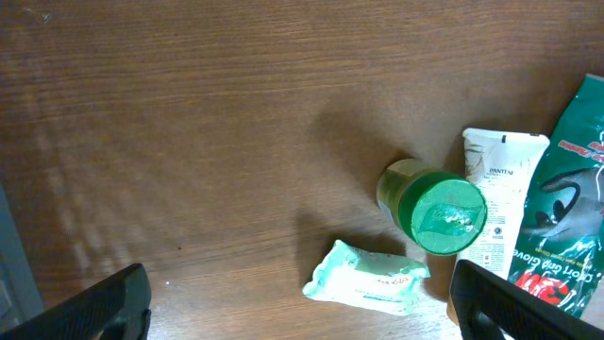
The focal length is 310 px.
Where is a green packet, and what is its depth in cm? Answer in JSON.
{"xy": [368, 280], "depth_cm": 30.0}
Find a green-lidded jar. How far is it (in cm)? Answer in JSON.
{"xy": [432, 203], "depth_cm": 23.9}
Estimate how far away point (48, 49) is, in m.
0.263
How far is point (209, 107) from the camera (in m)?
0.287
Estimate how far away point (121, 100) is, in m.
0.278
